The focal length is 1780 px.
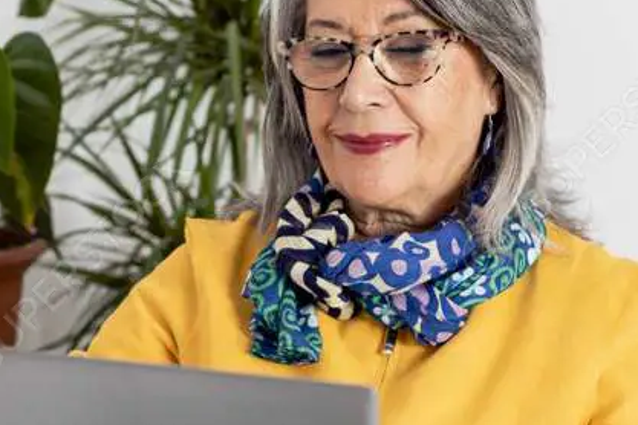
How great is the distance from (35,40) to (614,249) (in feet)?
3.27

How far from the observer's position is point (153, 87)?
3.29 m

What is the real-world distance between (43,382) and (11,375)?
2 centimetres

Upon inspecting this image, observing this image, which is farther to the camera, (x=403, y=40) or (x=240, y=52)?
(x=240, y=52)

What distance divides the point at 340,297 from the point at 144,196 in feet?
3.54

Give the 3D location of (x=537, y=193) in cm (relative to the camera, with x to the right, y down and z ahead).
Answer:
(24, -2, 198)

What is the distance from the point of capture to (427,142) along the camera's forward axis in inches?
73.9

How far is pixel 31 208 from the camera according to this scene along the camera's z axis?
288 centimetres

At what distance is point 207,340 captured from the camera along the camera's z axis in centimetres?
193

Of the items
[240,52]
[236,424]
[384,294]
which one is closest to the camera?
[236,424]

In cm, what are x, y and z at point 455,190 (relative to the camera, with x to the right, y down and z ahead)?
(15, -2, 195)

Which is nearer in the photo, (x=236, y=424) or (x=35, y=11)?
(x=236, y=424)

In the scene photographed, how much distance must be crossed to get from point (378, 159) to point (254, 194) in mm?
301

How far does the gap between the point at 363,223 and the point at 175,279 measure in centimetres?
22

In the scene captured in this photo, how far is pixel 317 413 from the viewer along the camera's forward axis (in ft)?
3.63

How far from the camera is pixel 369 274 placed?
181cm

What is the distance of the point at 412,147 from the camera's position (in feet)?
6.14

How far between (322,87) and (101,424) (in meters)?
0.80

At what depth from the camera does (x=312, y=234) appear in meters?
1.88

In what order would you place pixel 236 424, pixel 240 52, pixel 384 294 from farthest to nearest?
1. pixel 240 52
2. pixel 384 294
3. pixel 236 424

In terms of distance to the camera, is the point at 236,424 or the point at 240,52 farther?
the point at 240,52

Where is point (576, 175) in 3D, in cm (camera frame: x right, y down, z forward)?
(41, -6, 293)

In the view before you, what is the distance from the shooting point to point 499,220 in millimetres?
1878
